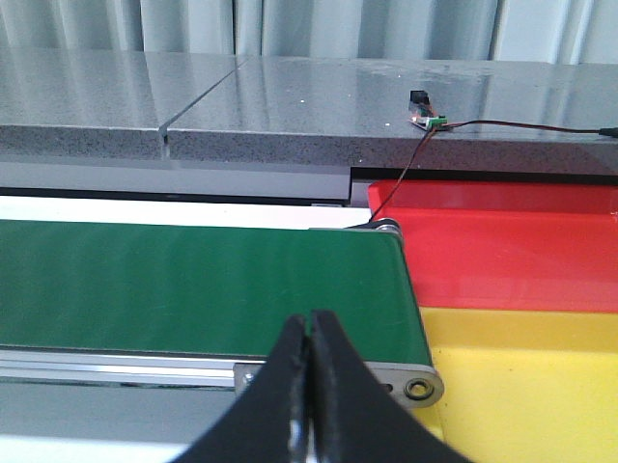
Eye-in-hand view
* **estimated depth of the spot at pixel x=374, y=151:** 0.556 meters
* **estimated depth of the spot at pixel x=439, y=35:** 1.140 meters
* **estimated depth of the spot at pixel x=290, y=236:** 0.383 meters
